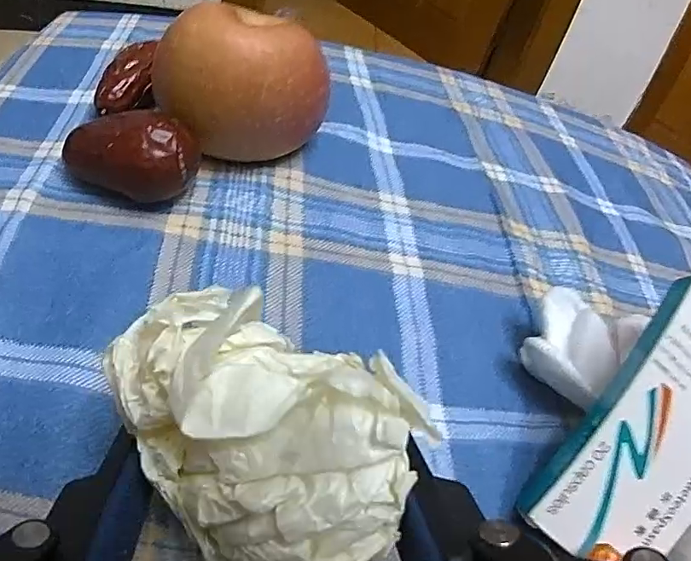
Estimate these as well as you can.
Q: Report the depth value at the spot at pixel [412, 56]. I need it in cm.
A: Roughly 184.5 cm from the viewpoint.
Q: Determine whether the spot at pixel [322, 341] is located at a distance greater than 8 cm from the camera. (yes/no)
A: yes
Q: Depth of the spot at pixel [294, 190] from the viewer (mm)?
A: It's about 217 mm away.
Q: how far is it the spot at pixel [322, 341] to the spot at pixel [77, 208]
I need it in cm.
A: The distance is about 10.5 cm.
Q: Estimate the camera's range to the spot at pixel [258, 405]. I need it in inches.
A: I'd estimate 3.2 in.
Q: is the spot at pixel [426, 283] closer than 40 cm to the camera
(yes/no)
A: yes
